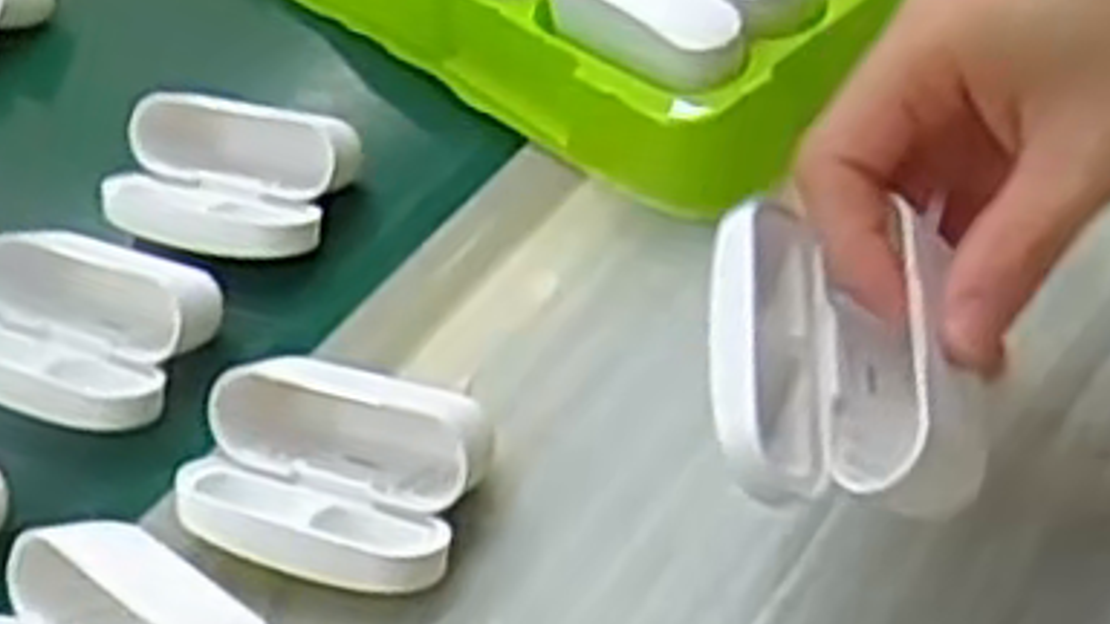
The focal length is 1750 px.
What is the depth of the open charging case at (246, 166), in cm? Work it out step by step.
Edges: (127, 128), (359, 169)
Physical size ≈ 6.6 cm
Size in pixels = √((359 − 127)² + (169 − 128)²) = 236 px
Distance = focal length × physical size ÷ size in pixels = 1750 × 6.6 ÷ 236 = 48.9 cm
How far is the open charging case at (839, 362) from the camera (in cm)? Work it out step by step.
Edges: (901, 204), (901, 516)
Physical size ≈ 6.1 cm
Size in pixels = 516 − 204 = 312 px
Distance = focal length × physical size ÷ size in pixels = 1750 × 6.1 ÷ 312 = 34.2 cm
